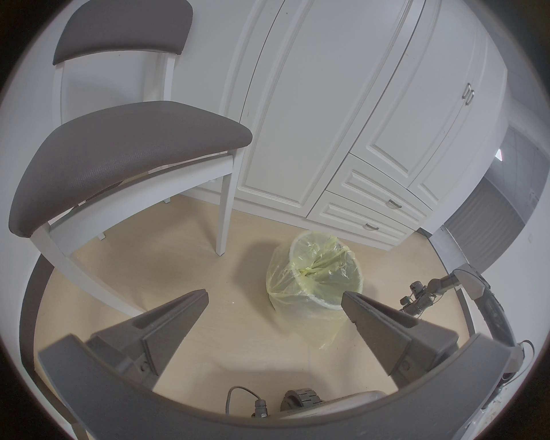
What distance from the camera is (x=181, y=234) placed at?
1.708ft

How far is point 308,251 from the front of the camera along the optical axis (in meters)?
0.36

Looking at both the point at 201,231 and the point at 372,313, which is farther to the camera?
the point at 201,231

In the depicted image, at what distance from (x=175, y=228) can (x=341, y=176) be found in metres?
0.70

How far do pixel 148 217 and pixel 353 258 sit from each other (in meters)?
0.79

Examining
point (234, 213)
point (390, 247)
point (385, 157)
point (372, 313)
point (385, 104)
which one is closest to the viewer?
point (372, 313)

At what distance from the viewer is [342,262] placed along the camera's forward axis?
0.41m

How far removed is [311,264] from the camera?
35.6cm

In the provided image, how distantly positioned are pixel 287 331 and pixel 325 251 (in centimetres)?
29.3

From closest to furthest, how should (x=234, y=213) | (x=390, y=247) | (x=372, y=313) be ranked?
1. (x=372, y=313)
2. (x=234, y=213)
3. (x=390, y=247)

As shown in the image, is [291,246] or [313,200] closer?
[291,246]

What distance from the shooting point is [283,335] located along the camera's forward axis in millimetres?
404

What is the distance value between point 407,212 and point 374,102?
63.8 centimetres

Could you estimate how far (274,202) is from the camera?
0.67m

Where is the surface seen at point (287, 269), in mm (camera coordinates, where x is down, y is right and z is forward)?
(106, 27, 312)

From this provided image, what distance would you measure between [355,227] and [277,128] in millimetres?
651

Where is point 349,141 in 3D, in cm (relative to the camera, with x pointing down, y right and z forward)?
(-28.4, 26.6, 45.6)

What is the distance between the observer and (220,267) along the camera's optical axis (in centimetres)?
49.8

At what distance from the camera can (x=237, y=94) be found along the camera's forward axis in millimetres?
362

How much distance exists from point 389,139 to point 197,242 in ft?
2.74

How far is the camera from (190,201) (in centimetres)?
65.0

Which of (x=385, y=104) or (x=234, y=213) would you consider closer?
(x=385, y=104)

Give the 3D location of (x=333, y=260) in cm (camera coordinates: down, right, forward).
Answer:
(12.0, 17.6, 42.5)
